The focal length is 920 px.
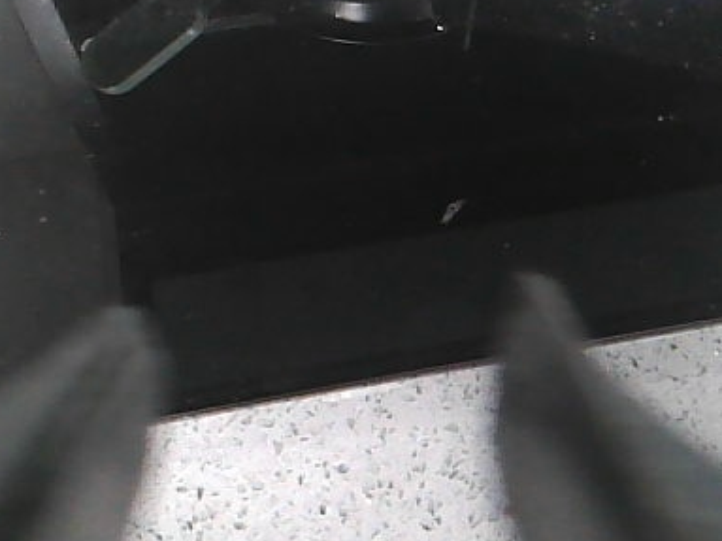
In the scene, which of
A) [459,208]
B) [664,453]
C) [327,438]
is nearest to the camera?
[664,453]

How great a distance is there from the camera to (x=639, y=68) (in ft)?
0.986

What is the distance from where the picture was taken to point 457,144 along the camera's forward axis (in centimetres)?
28.9

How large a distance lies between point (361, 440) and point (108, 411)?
0.158 meters

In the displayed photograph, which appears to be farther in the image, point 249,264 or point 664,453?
point 249,264

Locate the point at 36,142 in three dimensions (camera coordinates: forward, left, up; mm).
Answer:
(288, 102, 40)

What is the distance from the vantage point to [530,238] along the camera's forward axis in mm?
278

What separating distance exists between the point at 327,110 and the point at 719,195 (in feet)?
0.405

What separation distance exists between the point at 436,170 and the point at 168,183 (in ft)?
0.272

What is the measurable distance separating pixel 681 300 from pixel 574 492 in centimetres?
19.1

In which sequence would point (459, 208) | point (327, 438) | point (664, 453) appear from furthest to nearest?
point (459, 208)
point (327, 438)
point (664, 453)

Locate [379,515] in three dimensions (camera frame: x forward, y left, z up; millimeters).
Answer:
(252, -5, -64)

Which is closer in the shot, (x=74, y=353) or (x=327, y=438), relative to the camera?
(x=74, y=353)

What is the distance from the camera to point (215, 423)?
25.9 centimetres

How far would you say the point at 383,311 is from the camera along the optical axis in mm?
269

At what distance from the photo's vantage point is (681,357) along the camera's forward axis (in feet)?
0.880

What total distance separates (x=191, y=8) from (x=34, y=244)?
0.096 metres

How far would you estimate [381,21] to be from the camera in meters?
0.306

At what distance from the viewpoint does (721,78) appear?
0.300 metres

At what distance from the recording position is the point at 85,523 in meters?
0.100

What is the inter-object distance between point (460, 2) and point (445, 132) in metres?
0.052

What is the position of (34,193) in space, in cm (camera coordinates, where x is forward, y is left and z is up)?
(28.2, 10.0, 2.4)

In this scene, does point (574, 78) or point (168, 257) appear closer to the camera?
point (168, 257)
